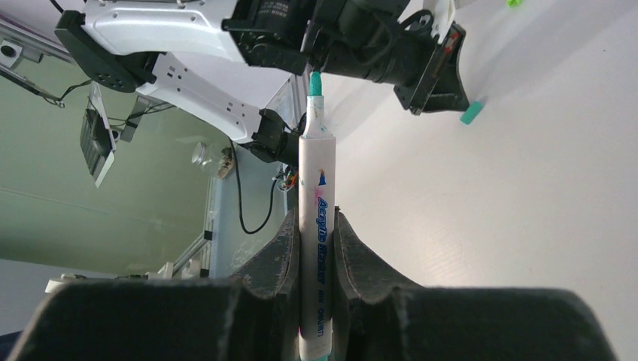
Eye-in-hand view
the depth at point column 513, row 311? Report lengths in cm. Tell me briefly.
Answer:
3.2 centimeters or so.
How far off is point column 614, row 134 from whoever took this picture? Report lengths in cm. Tell me briefly.
Answer:
Maybe 29.2 centimeters.
I want the one farther from the camera, point column 533, row 96 or point column 291, row 276. Tell me briefly.
Answer:
The farther one is point column 533, row 96.
Can you tell if point column 412, row 40 is more than 16 centimeters away from the camera? Write 1 for yes and 0 for no.
Answer:
1
What's the range from the camera to point column 576, row 195? Report lengths in cm. Tell me briefly.
Answer:
Close to 29.9 centimeters.
